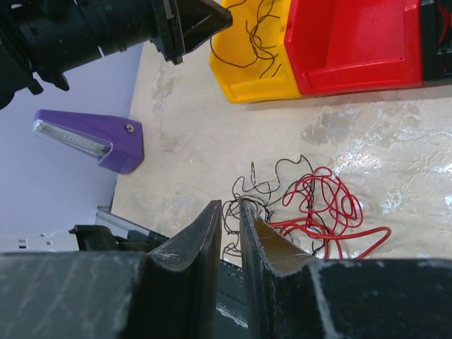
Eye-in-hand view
Compared with the jaws, the yellow bin located at (265, 80) is off to the right.
Moving straight along its axis, the tool tip reaches the level of the yellow bin located at (265, 80) after 8.9 inches.
